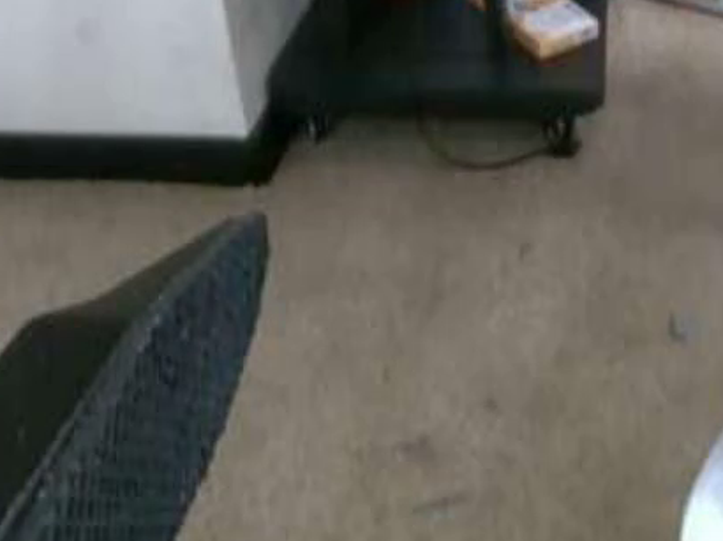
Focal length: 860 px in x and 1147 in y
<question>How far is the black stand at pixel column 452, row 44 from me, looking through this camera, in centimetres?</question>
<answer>108.1 centimetres.</answer>
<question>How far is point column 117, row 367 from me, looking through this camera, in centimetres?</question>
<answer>8.9 centimetres.</answer>
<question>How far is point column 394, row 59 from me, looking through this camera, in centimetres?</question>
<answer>107.9 centimetres.</answer>
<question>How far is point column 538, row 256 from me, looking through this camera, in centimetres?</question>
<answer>90.7 centimetres.</answer>
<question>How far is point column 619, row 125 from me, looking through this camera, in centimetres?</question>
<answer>105.2 centimetres.</answer>
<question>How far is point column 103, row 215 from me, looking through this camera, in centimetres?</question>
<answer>107.7 centimetres.</answer>
